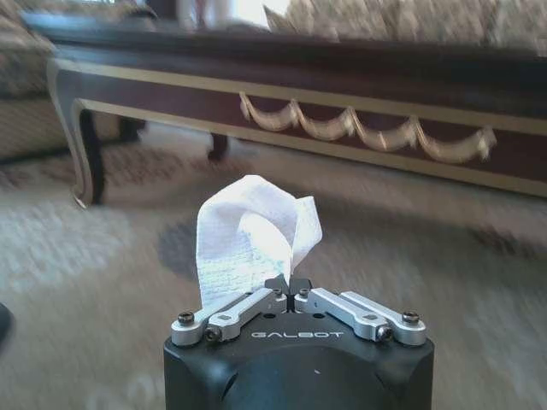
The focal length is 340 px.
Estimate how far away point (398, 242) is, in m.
1.018
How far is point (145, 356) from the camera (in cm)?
54.9
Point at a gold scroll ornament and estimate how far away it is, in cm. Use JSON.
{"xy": [408, 132], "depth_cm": 58.7}
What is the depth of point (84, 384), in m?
0.492
